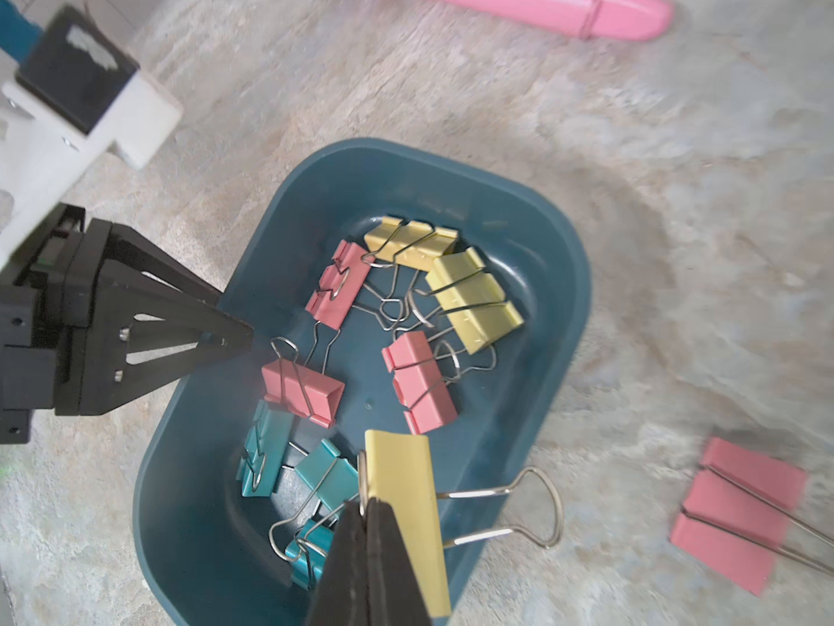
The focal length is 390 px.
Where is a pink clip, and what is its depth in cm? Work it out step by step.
Location: (343, 275)
Edges: (320, 322), (359, 245)
Span in pixels = √((359 − 320)² + (322 − 245)²) = 86 px
True span ≈ 5.1 cm
Depth = focal length × true span ÷ span in pixels = 390 × 5.1 ÷ 86 = 23.1 cm
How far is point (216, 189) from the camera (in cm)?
32.0
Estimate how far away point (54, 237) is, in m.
0.172
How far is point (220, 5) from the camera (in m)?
0.362
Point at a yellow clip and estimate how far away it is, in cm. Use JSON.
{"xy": [408, 244], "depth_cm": 21.8}
